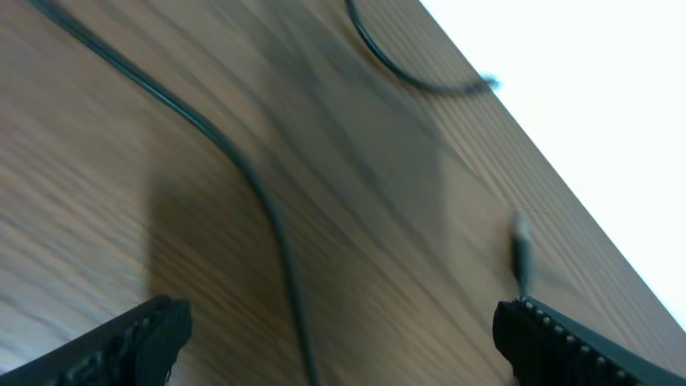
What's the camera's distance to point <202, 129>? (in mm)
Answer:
159 millimeters
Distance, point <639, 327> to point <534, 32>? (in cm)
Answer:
27.6 centimeters
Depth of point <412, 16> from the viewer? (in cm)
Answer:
23.1 centimeters
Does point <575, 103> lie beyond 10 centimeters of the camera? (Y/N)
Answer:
Y
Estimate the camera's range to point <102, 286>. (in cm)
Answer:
13.4 centimeters
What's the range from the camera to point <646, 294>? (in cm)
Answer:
31.7 centimeters
